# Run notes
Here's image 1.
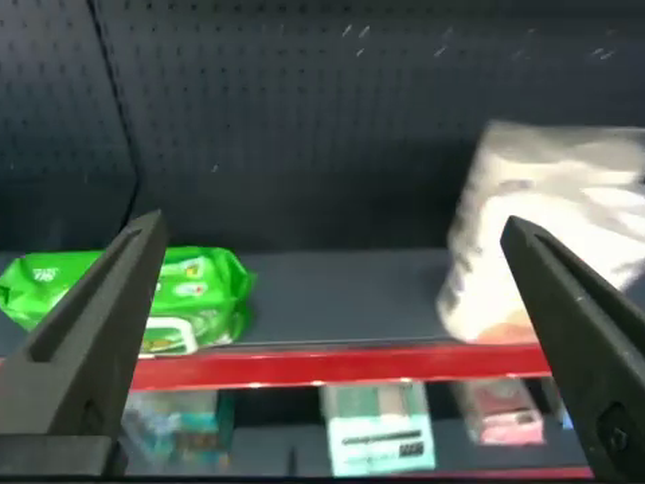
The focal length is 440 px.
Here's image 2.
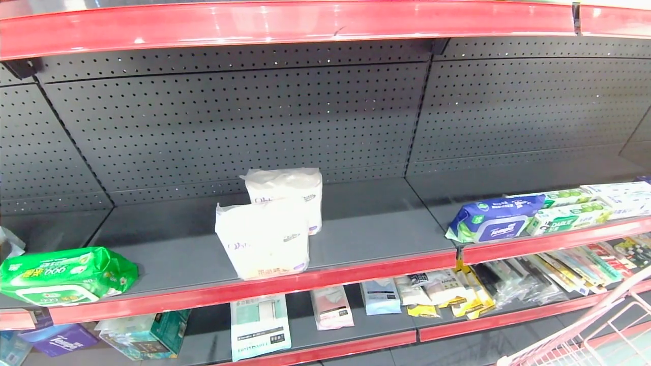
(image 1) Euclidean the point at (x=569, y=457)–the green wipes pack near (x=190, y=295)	75.4 centimetres
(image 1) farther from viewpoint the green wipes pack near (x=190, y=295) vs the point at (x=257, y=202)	The point at (x=257, y=202)
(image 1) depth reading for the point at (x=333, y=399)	74.2 centimetres
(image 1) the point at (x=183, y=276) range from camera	38.6 centimetres
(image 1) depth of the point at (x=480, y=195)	48.9 centimetres
